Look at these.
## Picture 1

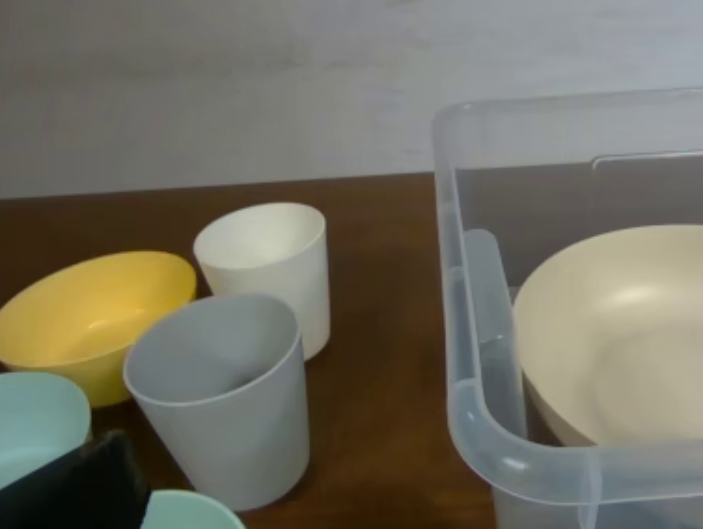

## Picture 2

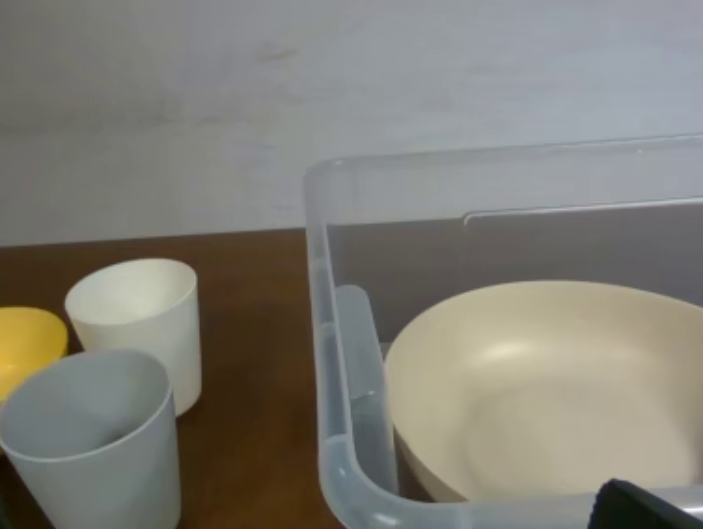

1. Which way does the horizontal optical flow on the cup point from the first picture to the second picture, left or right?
left
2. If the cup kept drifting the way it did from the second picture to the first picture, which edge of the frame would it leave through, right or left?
right
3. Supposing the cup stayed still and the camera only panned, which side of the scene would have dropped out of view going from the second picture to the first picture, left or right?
right
